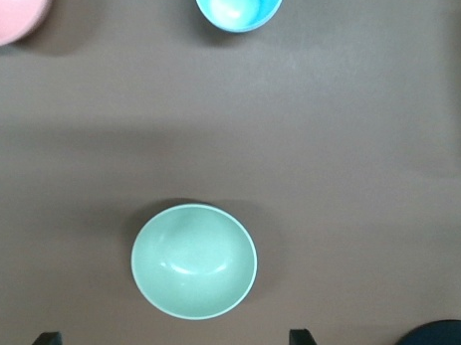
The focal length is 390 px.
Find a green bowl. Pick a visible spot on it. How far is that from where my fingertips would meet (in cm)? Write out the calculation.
Where the fingertips would meet: at (177, 335), depth ≈ 16.4 cm
Green bowl: at (193, 260), depth ≈ 46.5 cm
Ahead = object depth - fingertip depth = 46.5 - 16.4 = 30.1 cm
Right of the fingertips ≈ 0.0 cm
Down from the fingertips ≈ 1.9 cm
Total distance = sqrt(ahead^2 + right^2 + down^2) = sqrt(30.1^2 + 0.0^2 + 1.9^2) = 30.2 cm
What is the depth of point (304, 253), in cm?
46.1
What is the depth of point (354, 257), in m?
0.460
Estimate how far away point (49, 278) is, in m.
0.481
